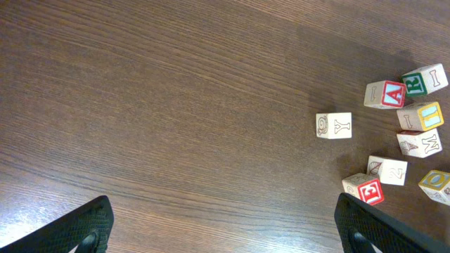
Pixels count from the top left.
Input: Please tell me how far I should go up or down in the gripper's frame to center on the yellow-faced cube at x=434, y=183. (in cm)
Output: Move the gripper 12.7 centimetres down.
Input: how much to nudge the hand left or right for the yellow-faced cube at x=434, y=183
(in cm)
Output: It comes to 27.8 centimetres right.
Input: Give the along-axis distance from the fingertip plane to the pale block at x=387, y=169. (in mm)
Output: 158 millimetres ahead.
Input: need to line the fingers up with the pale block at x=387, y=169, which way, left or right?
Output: I'd say right.
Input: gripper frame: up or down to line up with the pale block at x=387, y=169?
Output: You'd move down.
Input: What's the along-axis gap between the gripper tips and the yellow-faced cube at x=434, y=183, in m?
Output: Roughly 0.167 metres.
